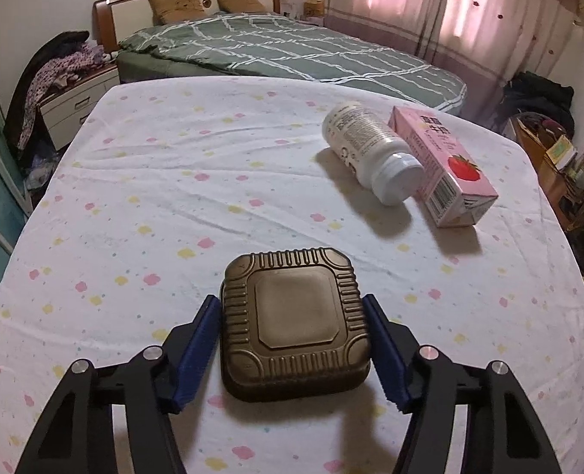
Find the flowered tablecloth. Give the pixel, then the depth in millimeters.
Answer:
[161, 194], 169 millimeters

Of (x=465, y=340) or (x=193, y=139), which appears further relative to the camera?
(x=193, y=139)

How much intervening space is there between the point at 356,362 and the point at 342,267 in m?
0.043

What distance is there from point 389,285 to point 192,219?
128 mm

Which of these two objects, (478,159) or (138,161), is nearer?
(138,161)

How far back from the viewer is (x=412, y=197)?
0.652ft

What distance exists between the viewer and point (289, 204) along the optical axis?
176 mm

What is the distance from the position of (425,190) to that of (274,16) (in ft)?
8.506

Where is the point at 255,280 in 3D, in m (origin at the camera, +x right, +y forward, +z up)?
(-0.015, 0.109, -0.018)

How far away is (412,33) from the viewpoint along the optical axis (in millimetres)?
1958

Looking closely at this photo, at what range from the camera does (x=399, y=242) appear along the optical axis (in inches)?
6.64

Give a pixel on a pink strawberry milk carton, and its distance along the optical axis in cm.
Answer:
[444, 164], 16.9 cm

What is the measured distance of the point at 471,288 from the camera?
0.153 meters

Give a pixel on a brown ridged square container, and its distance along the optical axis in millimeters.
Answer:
(296,323), 99 millimeters

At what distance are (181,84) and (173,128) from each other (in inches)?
3.13

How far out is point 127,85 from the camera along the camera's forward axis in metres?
0.238

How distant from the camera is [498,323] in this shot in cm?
13.7

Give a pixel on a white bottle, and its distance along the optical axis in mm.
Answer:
(373,151), 166 mm

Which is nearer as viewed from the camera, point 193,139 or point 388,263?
point 388,263

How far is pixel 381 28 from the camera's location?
2.118 meters

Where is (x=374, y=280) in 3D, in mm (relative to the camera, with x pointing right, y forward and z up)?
(49, 149, -25)
